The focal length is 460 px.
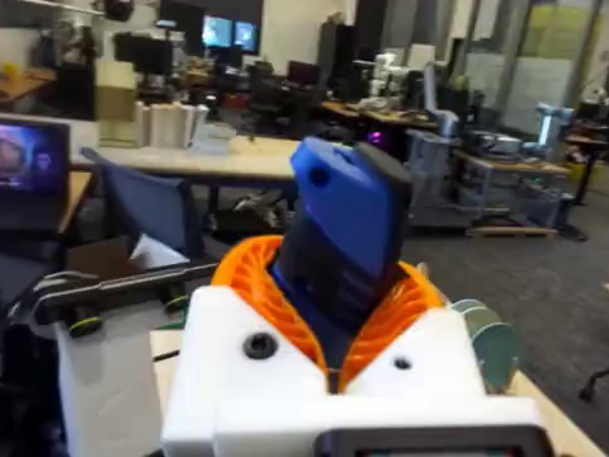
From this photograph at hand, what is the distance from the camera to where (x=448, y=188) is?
178.11 inches

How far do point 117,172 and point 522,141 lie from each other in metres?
4.112

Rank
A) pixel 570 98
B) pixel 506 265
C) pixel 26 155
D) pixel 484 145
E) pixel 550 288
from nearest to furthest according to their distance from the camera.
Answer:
pixel 26 155, pixel 550 288, pixel 506 265, pixel 484 145, pixel 570 98

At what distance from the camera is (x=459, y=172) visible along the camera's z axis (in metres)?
4.478

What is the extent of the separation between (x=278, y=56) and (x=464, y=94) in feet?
10.188

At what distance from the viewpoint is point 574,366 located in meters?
2.502

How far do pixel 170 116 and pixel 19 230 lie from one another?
4.255 feet

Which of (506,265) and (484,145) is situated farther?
(484,145)

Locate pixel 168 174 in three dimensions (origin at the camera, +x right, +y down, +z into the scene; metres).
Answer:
(-0.655, -0.261, 2.271)

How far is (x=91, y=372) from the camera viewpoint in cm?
27.2

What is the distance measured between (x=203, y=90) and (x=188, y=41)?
1.088 metres

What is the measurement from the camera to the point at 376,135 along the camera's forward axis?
4.668m

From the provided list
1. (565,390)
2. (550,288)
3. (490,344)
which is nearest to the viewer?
(490,344)

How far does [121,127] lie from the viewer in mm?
2430

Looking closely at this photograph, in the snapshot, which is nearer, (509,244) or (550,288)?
(550,288)

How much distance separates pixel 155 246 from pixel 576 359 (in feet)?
8.071

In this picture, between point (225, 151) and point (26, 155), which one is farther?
point (225, 151)

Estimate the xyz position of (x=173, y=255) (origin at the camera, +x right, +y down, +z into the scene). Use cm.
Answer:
(-31.4, 6.5, 113.1)

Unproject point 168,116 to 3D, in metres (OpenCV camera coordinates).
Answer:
(-0.704, -0.583, 2.434)

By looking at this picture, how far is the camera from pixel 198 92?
495.3 centimetres

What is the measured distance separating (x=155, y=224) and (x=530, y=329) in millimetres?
2408

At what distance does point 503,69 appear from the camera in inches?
236.82

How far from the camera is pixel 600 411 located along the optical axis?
84.76 inches
